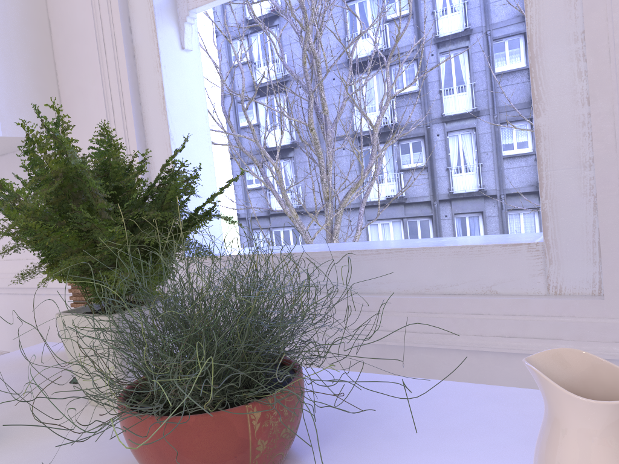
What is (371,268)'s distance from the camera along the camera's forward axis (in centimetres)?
130

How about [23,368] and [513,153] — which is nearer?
[23,368]

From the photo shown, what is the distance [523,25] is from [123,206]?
13.2ft

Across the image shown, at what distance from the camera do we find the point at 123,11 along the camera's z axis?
64.2 inches

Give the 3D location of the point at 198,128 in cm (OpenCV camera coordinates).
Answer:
(-36, -33, 172)

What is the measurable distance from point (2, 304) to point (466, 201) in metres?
3.47

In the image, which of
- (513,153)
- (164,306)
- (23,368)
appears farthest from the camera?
(513,153)

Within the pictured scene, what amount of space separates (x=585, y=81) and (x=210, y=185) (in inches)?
44.5

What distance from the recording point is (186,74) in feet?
5.54

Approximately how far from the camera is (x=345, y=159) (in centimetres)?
503

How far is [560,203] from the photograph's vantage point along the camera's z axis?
1060 millimetres

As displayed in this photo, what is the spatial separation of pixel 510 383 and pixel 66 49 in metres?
1.67

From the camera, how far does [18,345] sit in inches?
84.9

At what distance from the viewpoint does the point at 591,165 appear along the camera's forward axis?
1.02 metres

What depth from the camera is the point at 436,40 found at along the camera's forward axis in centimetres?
445

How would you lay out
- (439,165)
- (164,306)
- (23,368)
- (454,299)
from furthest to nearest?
(439,165) > (23,368) > (454,299) > (164,306)

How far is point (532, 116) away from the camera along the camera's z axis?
13.5 ft

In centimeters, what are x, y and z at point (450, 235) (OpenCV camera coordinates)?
(120, 3, 458)

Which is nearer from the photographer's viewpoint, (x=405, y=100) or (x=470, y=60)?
(x=470, y=60)

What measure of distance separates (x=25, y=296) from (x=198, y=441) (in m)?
1.79

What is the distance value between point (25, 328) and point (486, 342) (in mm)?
1798

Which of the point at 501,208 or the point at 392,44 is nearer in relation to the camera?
the point at 501,208

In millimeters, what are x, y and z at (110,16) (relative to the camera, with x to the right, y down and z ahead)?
(-608, -660, 1637)
